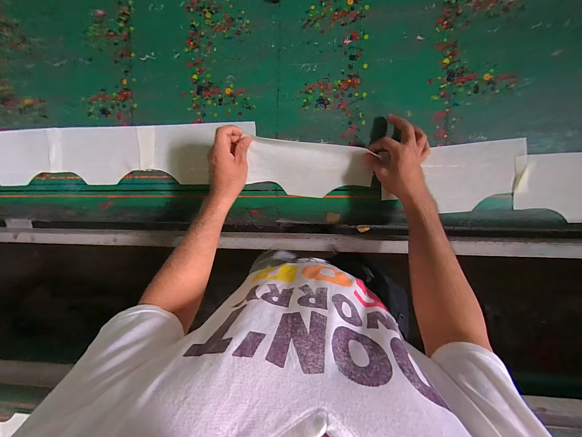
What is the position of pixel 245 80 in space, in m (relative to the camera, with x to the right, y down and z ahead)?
(-0.100, -0.305, 0.542)

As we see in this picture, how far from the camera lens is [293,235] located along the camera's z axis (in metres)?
0.56

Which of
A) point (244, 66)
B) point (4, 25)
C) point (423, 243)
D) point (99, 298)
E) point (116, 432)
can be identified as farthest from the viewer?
point (99, 298)

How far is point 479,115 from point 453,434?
1.771 feet

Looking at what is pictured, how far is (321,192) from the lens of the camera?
536 millimetres

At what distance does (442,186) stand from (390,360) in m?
0.39

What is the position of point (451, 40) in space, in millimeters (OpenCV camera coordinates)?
(323, -359, 494)

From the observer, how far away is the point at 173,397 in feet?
0.64

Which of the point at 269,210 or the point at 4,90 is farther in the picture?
the point at 4,90

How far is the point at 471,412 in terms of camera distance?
0.25 m

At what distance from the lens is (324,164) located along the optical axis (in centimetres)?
52.2

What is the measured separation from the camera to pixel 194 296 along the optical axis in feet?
1.39

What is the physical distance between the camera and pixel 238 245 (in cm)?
58.2

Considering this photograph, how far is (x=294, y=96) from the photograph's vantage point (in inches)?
20.91

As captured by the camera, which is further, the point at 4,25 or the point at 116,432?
the point at 4,25

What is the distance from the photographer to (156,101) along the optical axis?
57.1cm

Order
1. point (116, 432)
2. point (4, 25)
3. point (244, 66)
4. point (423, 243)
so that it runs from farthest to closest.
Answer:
point (4, 25)
point (244, 66)
point (423, 243)
point (116, 432)

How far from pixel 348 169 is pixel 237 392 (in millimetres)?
439

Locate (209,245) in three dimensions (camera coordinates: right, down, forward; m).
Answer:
(-0.149, 0.050, 0.449)

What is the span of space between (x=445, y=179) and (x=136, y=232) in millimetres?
757

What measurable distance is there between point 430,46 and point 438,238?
1.296 ft

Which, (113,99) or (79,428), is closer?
(79,428)

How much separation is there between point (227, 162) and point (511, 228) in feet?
1.91
